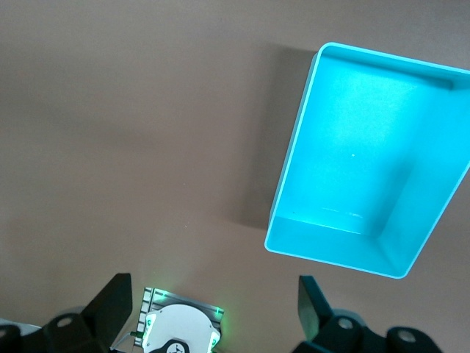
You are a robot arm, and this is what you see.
| the turquoise bin at pixel (377, 161) depth along approach from fingertips | 13 in |
| gripper-frame in-plane gripper move to the turquoise bin at pixel (377, 161) | Right 10 in, up 2 in |
